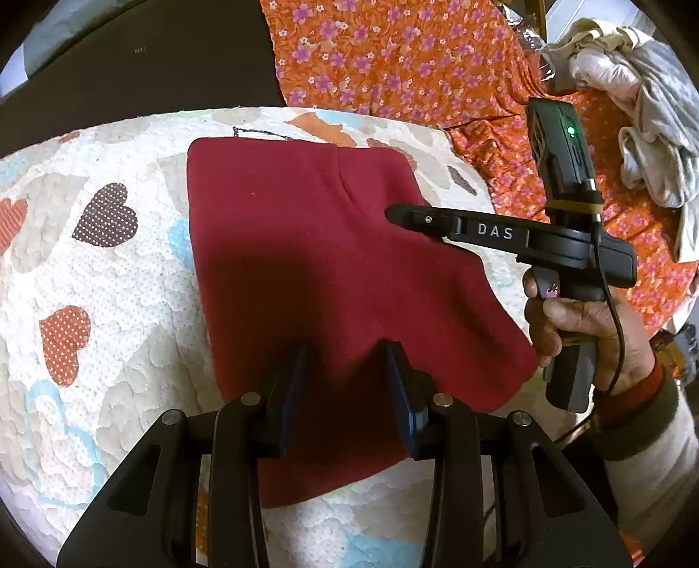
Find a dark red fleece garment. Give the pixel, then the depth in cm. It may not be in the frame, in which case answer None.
(331, 271), 16 cm
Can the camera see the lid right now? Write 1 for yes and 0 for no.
0
